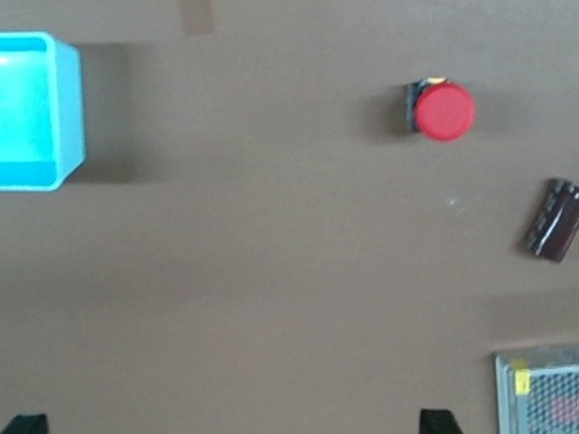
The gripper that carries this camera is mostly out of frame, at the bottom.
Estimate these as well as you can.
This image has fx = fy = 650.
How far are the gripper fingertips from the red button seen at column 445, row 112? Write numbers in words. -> thirty centimetres
